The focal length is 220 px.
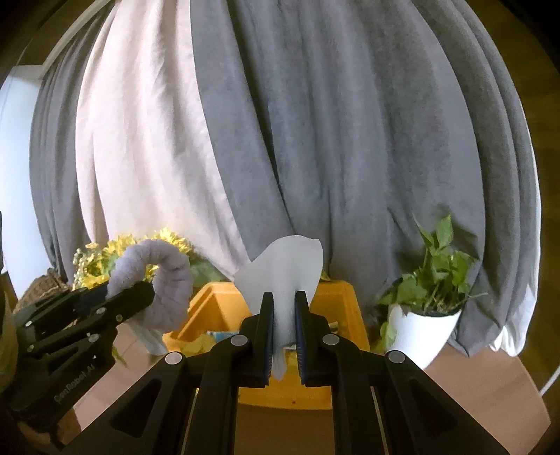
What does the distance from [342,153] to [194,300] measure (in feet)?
1.215

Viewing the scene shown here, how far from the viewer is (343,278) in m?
0.413

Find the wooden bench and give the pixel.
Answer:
(483, 382)

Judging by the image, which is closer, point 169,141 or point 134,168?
point 169,141

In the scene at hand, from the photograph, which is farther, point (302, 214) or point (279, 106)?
point (302, 214)

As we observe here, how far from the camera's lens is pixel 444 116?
9.27 inches

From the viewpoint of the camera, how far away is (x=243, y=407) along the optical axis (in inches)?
10.91

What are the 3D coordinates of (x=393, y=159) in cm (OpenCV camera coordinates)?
(21.8, -16.2, 36.5)

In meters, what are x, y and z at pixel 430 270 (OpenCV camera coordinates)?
(0.241, 0.049, 0.292)

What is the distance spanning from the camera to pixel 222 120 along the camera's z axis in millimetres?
362

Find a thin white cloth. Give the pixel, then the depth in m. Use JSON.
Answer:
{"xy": [284, 270], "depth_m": 0.140}

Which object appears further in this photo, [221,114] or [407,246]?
[407,246]

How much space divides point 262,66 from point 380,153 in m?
0.262

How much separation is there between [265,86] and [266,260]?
334mm

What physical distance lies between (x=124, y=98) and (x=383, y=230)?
26.04 inches

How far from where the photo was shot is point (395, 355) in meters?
0.063

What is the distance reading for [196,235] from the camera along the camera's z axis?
434 mm

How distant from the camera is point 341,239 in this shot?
0.381 meters

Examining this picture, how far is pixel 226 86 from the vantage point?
0.315m
